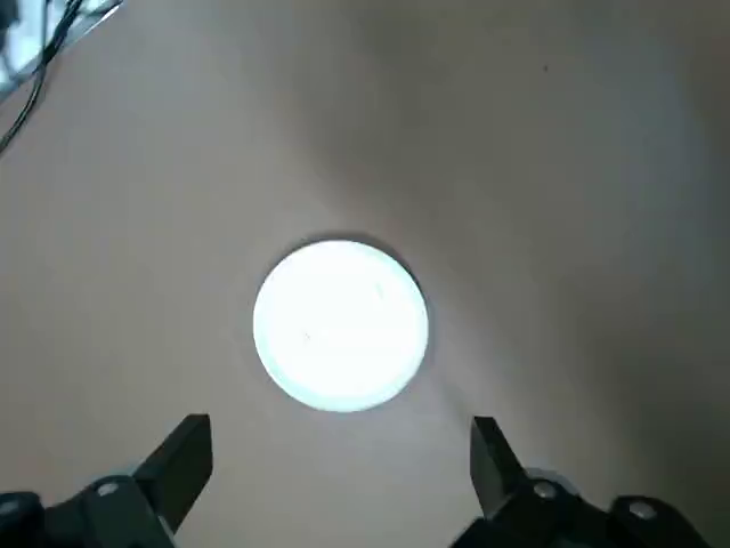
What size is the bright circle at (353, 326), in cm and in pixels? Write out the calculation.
Real size: about 18.6 cm
Edges: (253, 326), (428, 326)
Size in the image = 428 - 253 = 175 px
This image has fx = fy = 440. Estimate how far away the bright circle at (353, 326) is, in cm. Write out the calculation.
Depth = focal length * real size / size in the image = 440 * 18.6 / 175 = 46.8 cm
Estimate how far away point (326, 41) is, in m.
0.444
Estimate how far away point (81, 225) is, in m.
0.474
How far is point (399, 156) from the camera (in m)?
0.459
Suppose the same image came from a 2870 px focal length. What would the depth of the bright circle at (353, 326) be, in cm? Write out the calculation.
Depth = focal length * real size / size in the image = 2870 * 18.6 / 175 = 305.0 cm
